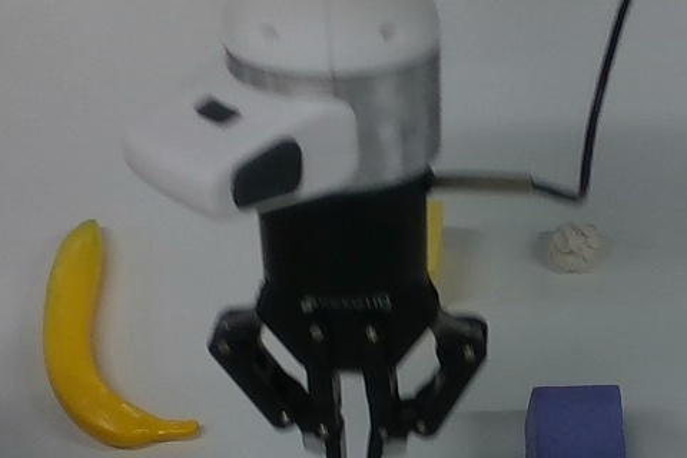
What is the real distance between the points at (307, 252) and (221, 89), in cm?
7.4
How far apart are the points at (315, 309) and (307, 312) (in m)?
0.004
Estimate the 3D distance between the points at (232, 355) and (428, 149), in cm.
14.2
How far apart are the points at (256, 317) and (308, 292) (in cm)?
4.9
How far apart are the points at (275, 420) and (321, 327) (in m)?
0.062
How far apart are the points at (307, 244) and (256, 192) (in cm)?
5.1
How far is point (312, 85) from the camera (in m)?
0.482
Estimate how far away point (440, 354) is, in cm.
59.0
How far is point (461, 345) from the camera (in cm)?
58.4
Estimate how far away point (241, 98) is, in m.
0.494
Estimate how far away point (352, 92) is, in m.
0.485
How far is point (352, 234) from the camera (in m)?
0.527
